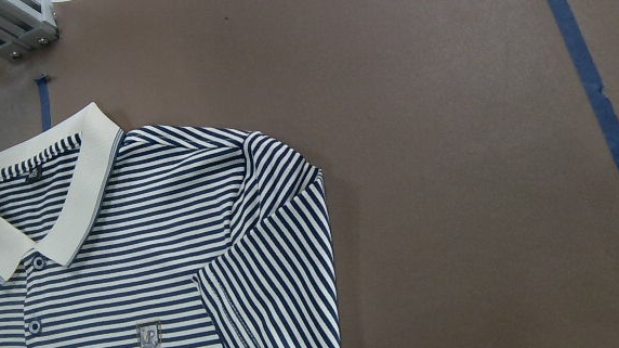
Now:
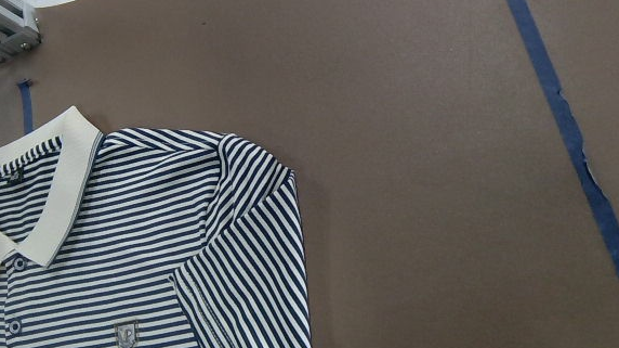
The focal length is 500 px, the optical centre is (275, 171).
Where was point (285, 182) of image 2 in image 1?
[313, 181]
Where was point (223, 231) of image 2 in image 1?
[249, 231]
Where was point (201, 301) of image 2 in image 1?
[227, 303]
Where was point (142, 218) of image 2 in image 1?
[164, 217]
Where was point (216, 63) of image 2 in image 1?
[240, 59]
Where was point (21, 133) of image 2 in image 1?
[39, 130]
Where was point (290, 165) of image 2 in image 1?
[317, 164]
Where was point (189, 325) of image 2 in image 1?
[214, 327]
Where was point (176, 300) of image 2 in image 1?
[201, 301]
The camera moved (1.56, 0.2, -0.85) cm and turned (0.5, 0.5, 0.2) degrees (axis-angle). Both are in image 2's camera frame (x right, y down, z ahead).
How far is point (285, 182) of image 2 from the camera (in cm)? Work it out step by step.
In image 1: (313, 181)
Lens distortion: small
Without the rotation = (313, 181) rotated by (-0.5, -0.5, -0.2) degrees = (309, 185)
Parallax in x = 309 - 285 = 24 px
Pixels from centre = 309 - 275 = 34 px
Depth = (focal length · move right - pixels from centre · move ahead) / parallax = (500 · 1.56 - 34 · (-0.85)) / 24 = (780 - (-28.9)) / 24 = 808.9 / 24 = 33.7 cm
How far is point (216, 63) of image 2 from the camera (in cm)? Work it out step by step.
In image 1: (240, 59)
Lens distortion: small
Without the rotation = (240, 59) rotated by (-0.5, -0.5, -0.2) degrees = (235, 64)
Parallax in x = 235 - 216 = 19 px
Pixels from centre = 235 - 275 = -40 px
Depth = (focal length · move right - pixels from centre · move ahead) / parallax = (500 · 1.56 - (-40) · (-0.85)) / 19 = (780 - 34) / 19 = 746 / 19 = 39.3 cm
